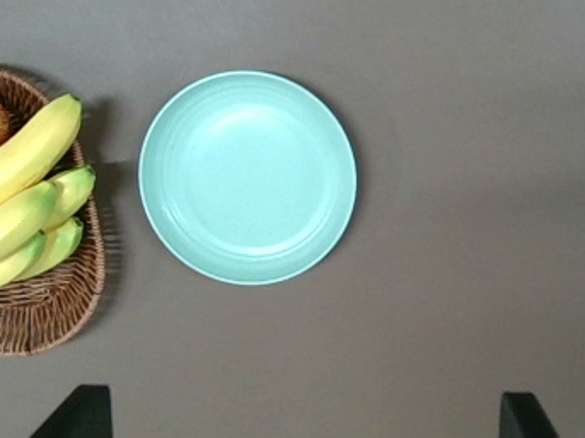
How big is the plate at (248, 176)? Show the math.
True size ≈ 19.9 cm
Edges: (139, 178), (357, 178)
Size in pixels = 357 − 139 = 218 px
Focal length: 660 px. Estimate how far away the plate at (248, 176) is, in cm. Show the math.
Distance from the camera = focal length × true size ÷ size in pixels = 660 × 19.9 ÷ 218 = 60.2 cm
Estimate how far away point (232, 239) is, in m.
0.632
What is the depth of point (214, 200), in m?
0.626
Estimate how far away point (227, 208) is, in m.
0.627
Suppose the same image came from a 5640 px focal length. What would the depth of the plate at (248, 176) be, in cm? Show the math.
Distance from the camera = focal length × true size ÷ size in pixels = 5640 × 19.9 ÷ 218 = 514.8 cm
